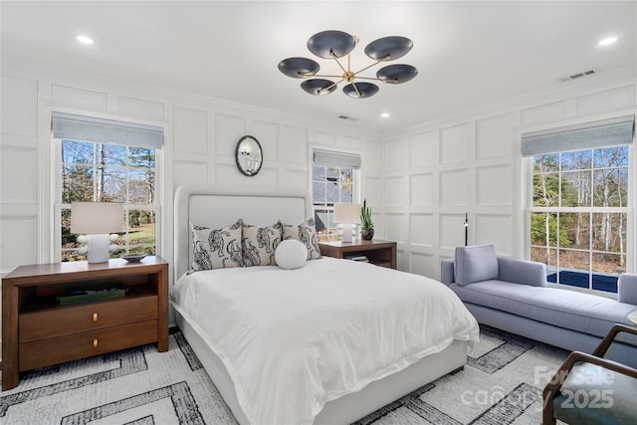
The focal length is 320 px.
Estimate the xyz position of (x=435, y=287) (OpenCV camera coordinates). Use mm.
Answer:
(870, 555, 2357)

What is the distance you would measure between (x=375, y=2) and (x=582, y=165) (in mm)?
2961

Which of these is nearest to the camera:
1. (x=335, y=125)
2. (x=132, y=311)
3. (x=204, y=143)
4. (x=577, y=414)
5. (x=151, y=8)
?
(x=577, y=414)

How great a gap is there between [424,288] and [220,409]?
1.57 m

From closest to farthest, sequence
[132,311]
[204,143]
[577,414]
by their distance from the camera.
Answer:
[577,414], [132,311], [204,143]

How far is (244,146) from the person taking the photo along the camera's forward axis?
3975 mm

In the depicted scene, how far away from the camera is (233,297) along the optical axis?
210 centimetres

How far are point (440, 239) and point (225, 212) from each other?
3006 mm

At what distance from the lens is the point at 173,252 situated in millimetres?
3484

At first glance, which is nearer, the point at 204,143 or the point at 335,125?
the point at 204,143

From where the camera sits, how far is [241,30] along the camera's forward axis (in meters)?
2.33

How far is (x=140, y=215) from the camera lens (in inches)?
136

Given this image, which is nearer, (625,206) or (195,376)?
(195,376)

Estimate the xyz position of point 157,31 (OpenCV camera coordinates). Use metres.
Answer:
(-1.19, -1.34, 2.34)

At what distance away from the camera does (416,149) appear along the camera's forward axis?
4.90 m

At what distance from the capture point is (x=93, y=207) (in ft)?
8.90

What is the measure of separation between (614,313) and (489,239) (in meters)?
1.65

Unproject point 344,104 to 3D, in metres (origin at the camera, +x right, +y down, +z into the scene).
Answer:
(0.33, -1.36, 3.97)

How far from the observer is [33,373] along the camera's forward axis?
2.41m

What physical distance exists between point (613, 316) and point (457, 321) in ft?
4.04

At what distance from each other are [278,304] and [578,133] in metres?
3.52

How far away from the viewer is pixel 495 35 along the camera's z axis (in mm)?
2371

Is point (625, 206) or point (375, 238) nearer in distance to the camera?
point (625, 206)
